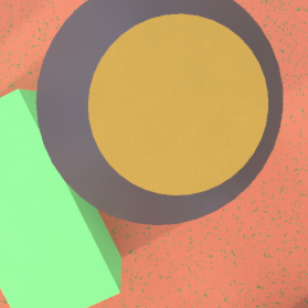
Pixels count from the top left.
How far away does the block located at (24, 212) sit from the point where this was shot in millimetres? 176 millimeters.
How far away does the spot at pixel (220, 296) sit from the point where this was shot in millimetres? 227 millimeters.
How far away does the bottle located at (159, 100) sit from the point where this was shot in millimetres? 75 millimeters.
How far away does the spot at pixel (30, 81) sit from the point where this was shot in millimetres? 209 millimeters.
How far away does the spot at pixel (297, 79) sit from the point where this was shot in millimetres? 217 millimeters.
